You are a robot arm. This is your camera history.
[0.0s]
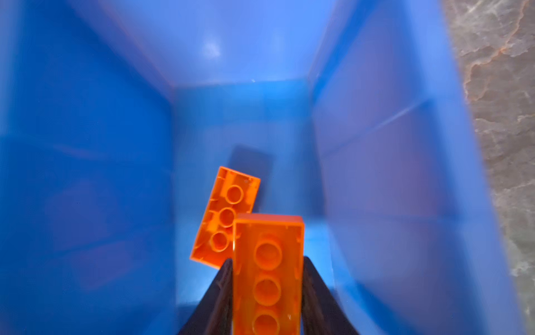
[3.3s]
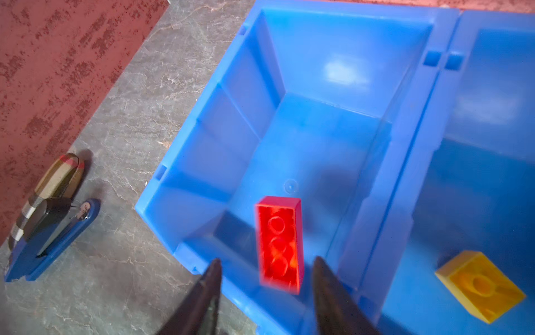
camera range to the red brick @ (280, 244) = 5.9 in.
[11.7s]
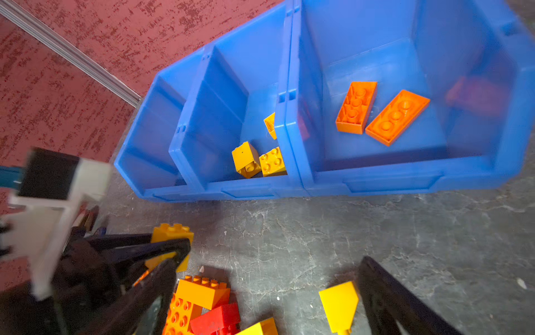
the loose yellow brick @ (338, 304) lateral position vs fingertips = 2.6 in to the right.
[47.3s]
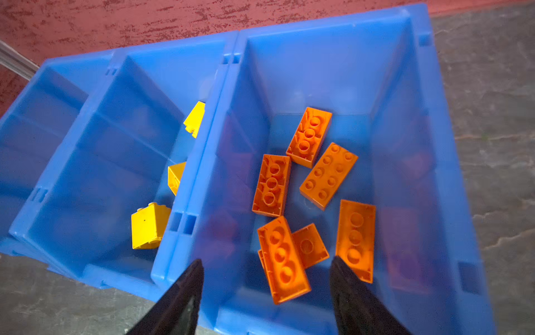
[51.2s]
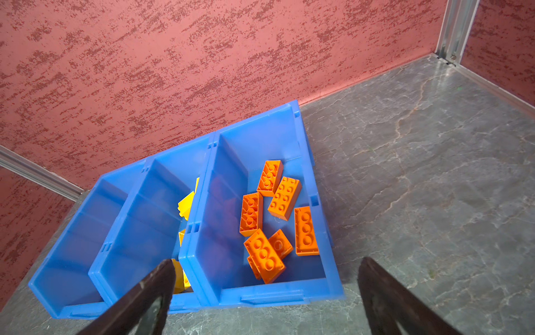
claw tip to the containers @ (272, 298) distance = 5.8 in.
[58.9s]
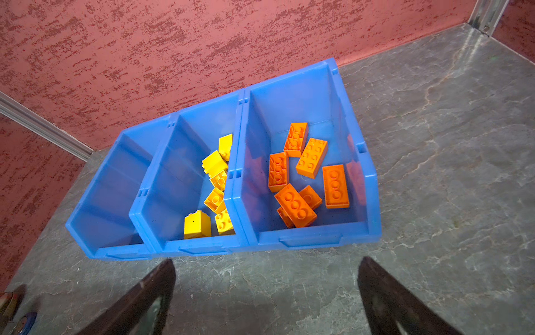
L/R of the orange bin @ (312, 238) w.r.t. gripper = Right.
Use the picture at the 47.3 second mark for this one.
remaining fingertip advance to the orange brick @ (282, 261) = 2.1 in.
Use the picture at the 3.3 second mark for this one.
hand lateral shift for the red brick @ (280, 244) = 0.6 in to the right.
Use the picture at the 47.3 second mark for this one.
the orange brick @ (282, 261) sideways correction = 0.7 in to the right.
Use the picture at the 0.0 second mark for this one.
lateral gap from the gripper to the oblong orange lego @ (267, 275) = 0.1 in to the right.
